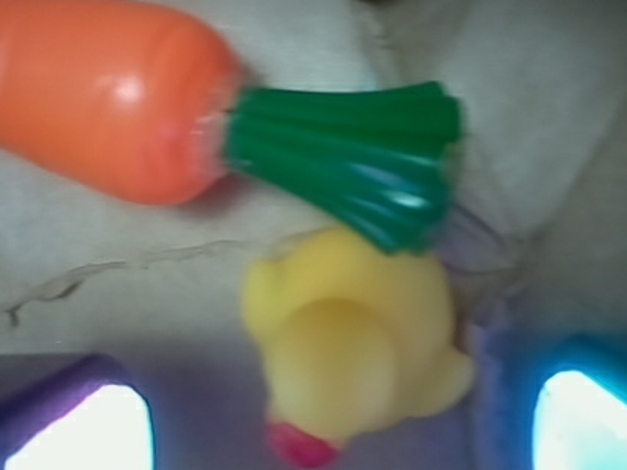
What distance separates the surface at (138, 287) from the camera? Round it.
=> I'd estimate 9 centimetres.
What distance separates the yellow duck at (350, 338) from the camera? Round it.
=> I'd estimate 6 centimetres.
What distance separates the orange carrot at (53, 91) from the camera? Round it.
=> I'd estimate 7 centimetres.
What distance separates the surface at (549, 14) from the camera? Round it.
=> I'd estimate 8 centimetres.
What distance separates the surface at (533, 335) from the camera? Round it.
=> I'd estimate 8 centimetres.
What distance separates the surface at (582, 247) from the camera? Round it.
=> I'd estimate 8 centimetres.
